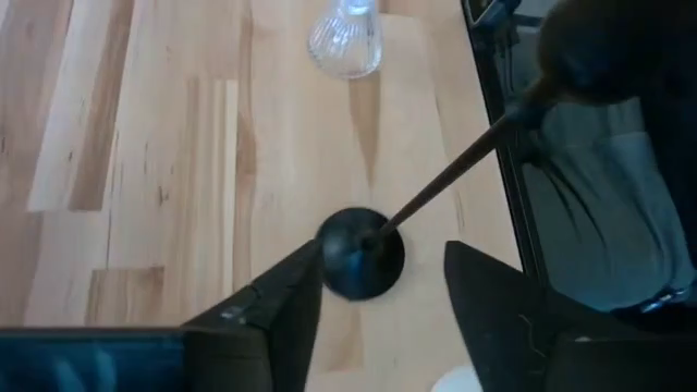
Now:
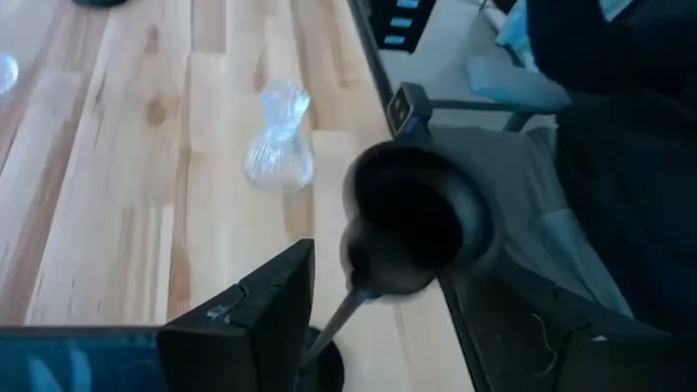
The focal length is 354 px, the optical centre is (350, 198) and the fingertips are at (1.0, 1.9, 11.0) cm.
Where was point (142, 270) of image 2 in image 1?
[209, 140]
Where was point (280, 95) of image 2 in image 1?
out of view
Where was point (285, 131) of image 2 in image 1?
[359, 4]
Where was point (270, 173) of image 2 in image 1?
[337, 55]
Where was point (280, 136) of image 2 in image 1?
[355, 7]
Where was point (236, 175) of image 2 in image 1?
[301, 54]
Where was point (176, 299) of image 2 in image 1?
[244, 172]
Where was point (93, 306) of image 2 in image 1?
[166, 169]
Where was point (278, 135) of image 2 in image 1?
[352, 5]
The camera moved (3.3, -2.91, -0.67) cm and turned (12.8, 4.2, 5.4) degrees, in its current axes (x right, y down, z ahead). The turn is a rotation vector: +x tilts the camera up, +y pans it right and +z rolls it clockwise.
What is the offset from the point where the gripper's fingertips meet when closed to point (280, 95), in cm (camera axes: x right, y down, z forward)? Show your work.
In image 1: out of view, so can't triangulate
Depth: about 29.0 cm
Right of the camera = (x - centre x) * depth / focal length = (280 - 350) * 29.0 / 354 = -5.7 cm
Down from the camera = (y - centre y) * depth / focal length = (95 - 198) * 29.0 / 354 = -8.4 cm
From the fingertips = (right, down, depth) - fingertips = (-5.7, -8.4, 29.0) - (1.0, 1.9, 11.0) = (-6.7, -10.3, 18.0) cm
If I closed now, would that point be between the fingertips? no
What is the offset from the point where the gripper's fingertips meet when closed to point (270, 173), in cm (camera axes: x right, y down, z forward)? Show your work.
In image 1: (337, 55)
Lens distortion: small
Corrected for the turn = (337, 55) rotated by (-12.8, -4.2, -5.4) degrees = (303, 143)
Parallax in x = 303 - 270 = 33 px
Pixels from centre = 303 - 350 = -47 px
Depth = (focal length * move right - pixels from centre * move ahead) / parallax = (354 * 3.3 - (-47) * (-0.67)) / 33 = (1168.2 - 31.49) / 33 = 1136.71 / 33 = 34.4 cm
Right of the camera = (x - centre x) * depth / focal length = (270 - 350) * 34.4 / 354 = -7.8 cm
Down from the camera = (y - centre y) * depth / focal length = (173 - 198) * 34.4 / 354 = -2.4 cm
From the fingertips = (right, down, depth) - fingertips = (-7.8, -2.4, 34.4) - (1.0, 1.9, 11.0) = (-8.8, -4.3, 23.4) cm
If I closed now, would that point be between the fingertips? no
